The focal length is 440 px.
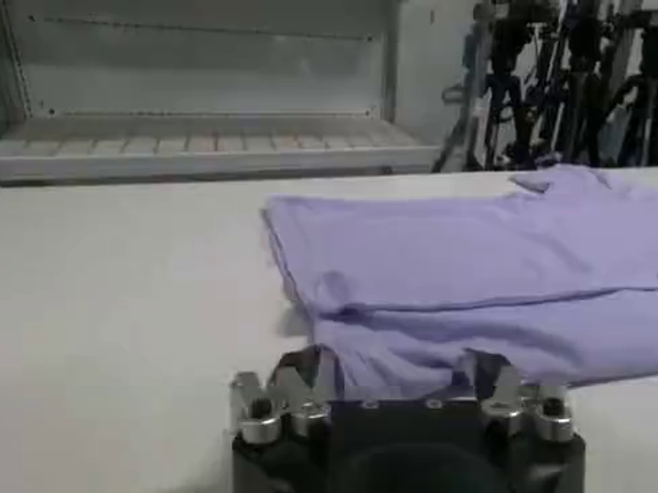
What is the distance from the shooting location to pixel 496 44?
1098mm

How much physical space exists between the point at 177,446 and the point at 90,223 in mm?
288

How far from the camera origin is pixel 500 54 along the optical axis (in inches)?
43.32

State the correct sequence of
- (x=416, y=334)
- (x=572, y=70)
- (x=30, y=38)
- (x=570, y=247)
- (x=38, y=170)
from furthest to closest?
1. (x=572, y=70)
2. (x=30, y=38)
3. (x=38, y=170)
4. (x=570, y=247)
5. (x=416, y=334)

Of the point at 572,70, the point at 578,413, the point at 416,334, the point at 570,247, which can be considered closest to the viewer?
the point at 578,413

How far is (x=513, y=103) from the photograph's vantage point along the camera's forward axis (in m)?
1.084

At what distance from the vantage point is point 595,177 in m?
0.596

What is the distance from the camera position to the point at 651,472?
0.605 ft

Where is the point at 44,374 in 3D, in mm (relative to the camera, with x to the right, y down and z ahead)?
(-149, 68, 244)

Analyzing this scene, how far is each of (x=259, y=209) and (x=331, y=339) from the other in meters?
0.232

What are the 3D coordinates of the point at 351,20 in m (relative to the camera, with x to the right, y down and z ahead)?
(0.063, -0.601, 1.180)

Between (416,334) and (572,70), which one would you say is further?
(572,70)

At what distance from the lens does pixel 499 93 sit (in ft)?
3.672

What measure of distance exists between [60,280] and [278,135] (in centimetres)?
77.3

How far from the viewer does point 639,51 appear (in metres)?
1.311

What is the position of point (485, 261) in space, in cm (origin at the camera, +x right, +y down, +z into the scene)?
(13.4, 1.3, 36.6)

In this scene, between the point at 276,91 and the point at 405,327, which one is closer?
the point at 405,327

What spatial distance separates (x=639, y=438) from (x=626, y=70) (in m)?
1.547

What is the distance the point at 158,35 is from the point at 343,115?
499mm

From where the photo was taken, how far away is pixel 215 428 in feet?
0.695

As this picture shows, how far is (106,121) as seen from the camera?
108.1 cm

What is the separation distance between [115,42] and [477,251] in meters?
1.060

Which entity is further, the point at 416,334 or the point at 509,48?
the point at 509,48
